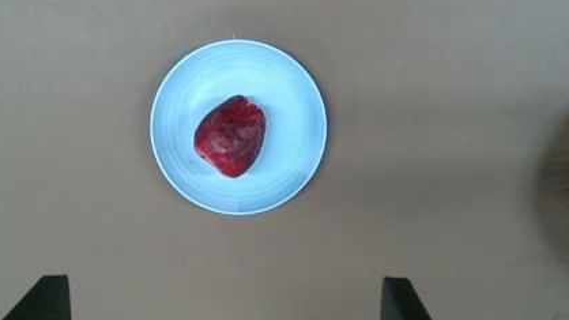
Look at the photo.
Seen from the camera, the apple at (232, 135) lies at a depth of 53.8 centimeters.
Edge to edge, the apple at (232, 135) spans 6.6 centimeters.
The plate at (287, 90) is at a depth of 60.7 centimeters.
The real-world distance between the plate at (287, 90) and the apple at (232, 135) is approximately 10.4 centimeters.
